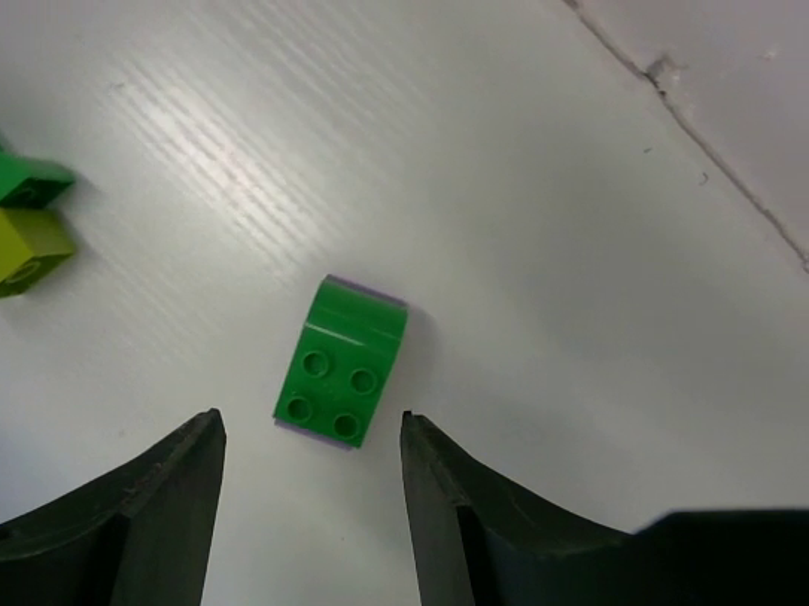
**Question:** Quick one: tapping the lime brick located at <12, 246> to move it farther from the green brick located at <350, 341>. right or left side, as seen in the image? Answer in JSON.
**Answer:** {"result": "right"}

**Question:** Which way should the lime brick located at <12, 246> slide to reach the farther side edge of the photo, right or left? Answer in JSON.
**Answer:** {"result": "right"}

